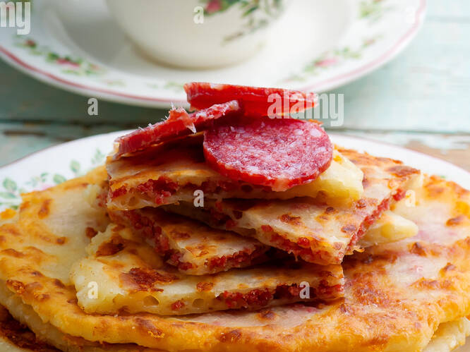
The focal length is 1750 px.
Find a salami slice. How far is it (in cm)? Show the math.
Location: (251, 98)
Opposite edges: (185, 90), (315, 104)
Size in the image = √((315 − 185)² + (104 − 90)²) = 131 px
True size ≈ 3.5 cm
Depth = focal length × true size ÷ size in the image = 1750 × 3.5 ÷ 131 = 46.8 cm
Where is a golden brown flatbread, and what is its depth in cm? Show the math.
Location: (183, 291)
Opposite edges: (70, 274), (342, 289)
Size in the image = √((342 − 70)² + (289 − 274)²) = 272 px
True size ≈ 7.0 cm
Depth = focal length × true size ÷ size in the image = 1750 × 7.0 ÷ 272 = 45.0 cm
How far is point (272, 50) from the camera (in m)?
0.61
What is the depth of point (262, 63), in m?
0.60
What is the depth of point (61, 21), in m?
0.61
